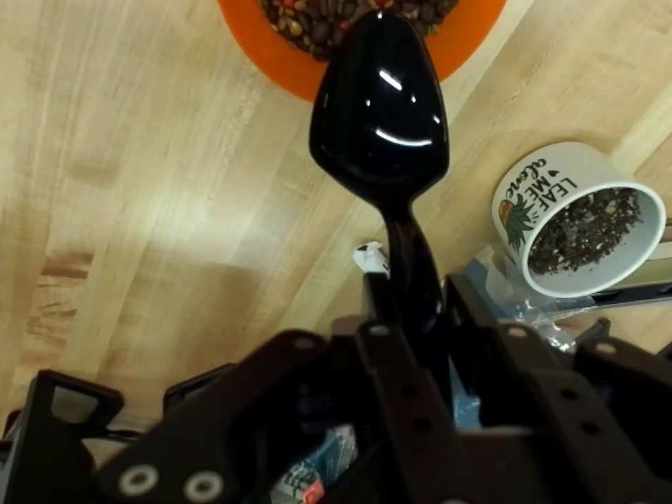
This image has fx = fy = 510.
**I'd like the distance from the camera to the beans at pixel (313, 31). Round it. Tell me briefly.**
Somewhere near 23 centimetres.

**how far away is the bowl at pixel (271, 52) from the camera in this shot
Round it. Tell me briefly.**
Looks like 22 centimetres.

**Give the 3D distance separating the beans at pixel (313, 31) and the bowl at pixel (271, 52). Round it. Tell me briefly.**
Around 2 centimetres.

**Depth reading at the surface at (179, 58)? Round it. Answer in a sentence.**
The depth is 25 centimetres.

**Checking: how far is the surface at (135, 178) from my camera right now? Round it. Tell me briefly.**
Around 28 centimetres.

